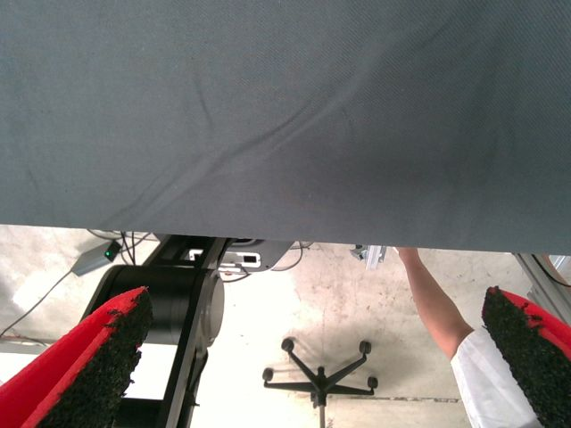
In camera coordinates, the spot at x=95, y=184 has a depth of 21.4 centimeters.
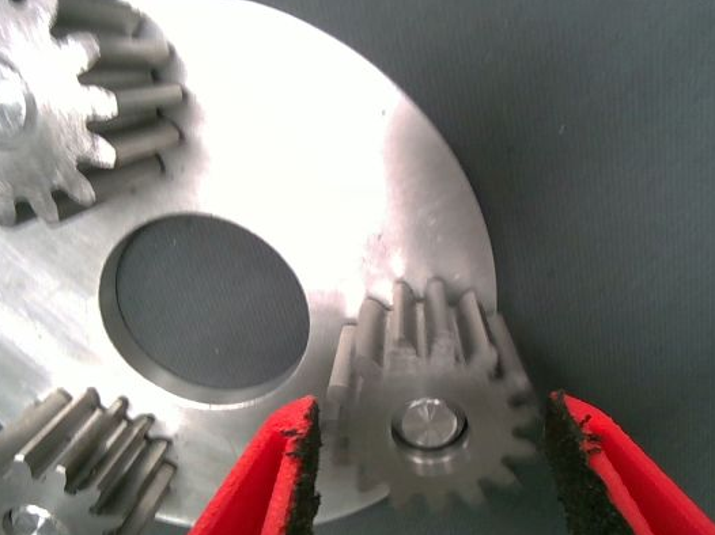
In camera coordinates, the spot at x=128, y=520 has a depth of 11.0 centimeters.
